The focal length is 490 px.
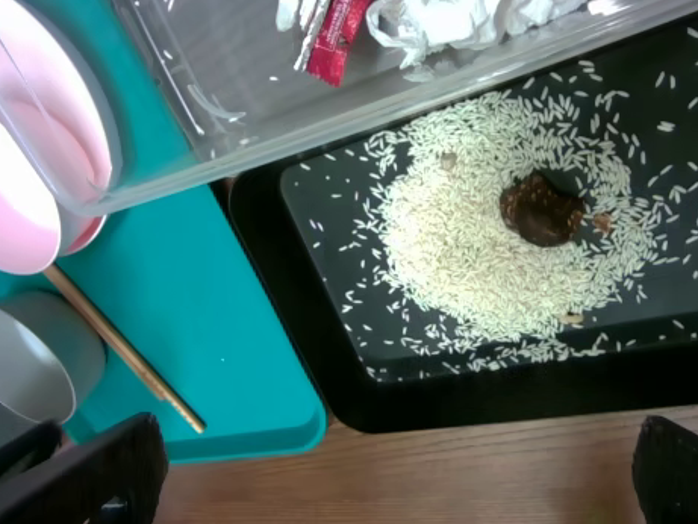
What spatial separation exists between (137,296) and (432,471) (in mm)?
272

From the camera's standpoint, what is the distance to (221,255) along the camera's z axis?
358 mm

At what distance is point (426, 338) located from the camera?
1.064 ft

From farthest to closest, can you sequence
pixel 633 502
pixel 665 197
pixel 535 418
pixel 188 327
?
1. pixel 188 327
2. pixel 633 502
3. pixel 535 418
4. pixel 665 197

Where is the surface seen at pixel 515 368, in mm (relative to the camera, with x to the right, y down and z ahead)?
(108, 69, 308)

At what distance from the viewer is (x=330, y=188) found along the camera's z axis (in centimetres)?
30.2

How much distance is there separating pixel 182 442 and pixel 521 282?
0.36m

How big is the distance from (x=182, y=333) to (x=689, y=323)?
35.8cm

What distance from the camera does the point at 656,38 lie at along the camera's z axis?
0.678 ft

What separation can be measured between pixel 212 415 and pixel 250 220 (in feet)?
0.72

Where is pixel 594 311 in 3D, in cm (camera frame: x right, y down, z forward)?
(14.2, 2.9, 27.2)

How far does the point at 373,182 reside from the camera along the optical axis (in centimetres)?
29.0

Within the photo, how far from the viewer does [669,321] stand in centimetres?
25.9

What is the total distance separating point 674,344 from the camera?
263 mm

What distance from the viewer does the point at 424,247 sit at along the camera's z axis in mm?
292

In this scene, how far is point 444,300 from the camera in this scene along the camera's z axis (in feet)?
1.00

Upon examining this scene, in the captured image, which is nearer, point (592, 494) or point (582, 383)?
point (582, 383)

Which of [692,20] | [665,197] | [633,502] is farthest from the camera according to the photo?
[633,502]

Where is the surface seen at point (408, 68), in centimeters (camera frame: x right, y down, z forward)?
(2.9, -9.4, 23.7)

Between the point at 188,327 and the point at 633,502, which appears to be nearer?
the point at 633,502

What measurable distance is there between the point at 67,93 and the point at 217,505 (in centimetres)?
39.7

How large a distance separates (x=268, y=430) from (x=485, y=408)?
0.20 meters

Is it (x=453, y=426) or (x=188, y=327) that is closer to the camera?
(x=453, y=426)
